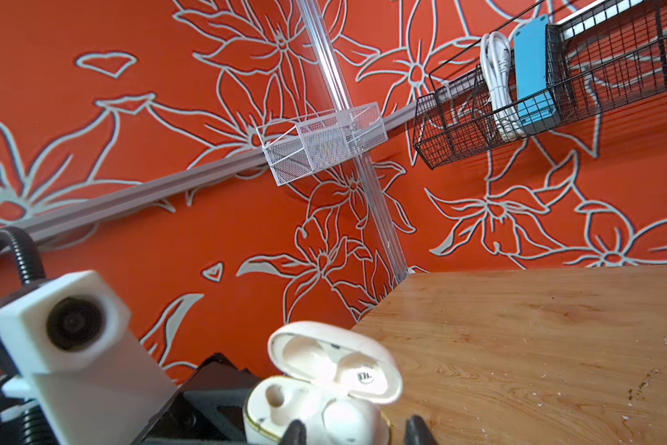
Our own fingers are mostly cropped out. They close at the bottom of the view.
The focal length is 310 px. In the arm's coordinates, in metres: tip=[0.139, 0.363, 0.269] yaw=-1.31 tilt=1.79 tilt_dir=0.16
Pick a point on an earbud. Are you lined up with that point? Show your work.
Earbud: pixel (352, 417)
Where the gripper would land, going straight down: (357, 443)
Error right in the picture: about 0.000 m
Error up in the picture: about 0.005 m
Picture right, in the arm's axes = (cos(yaw), sin(yaw)) = (cos(-1.31), sin(-1.31)) = (0.258, -0.966)
Picture up, in the arm's axes = (-sin(yaw), cos(yaw)) = (0.966, 0.258)
Move = error right * picture right + error up * picture up = 0.000 * (0.258, -0.966) + 0.005 * (0.966, 0.258) = (0.005, 0.001) m
New position = tip + move = (0.139, 0.363) + (0.005, 0.001) = (0.144, 0.364) m
Distance to move = sqrt(0.005^2 + 0.001^2) = 0.005 m
Lined up (within 0.02 m)? 0.005 < 0.02, so yes
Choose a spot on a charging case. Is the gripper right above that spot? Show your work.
Charging case: pixel (336, 363)
Where the gripper would land, going straight down: (357, 443)
Error right in the picture: about -0.003 m
Error up in the picture: about 0.029 m
Picture right, in the arm's axes = (cos(yaw), sin(yaw)) = (cos(-1.31), sin(-1.31)) = (0.258, -0.966)
Picture up, in the arm's axes = (-sin(yaw), cos(yaw)) = (0.966, 0.258)
Move = error right * picture right + error up * picture up = -0.003 * (0.258, -0.966) + 0.029 * (0.966, 0.258) = (0.027, 0.010) m
New position = tip + move = (0.139, 0.363) + (0.027, 0.010) = (0.166, 0.373) m
Distance to move = sqrt(0.027^2 + 0.010^2) = 0.029 m
Lined up (within 0.02 m)? 0.029 >= 0.02, so no
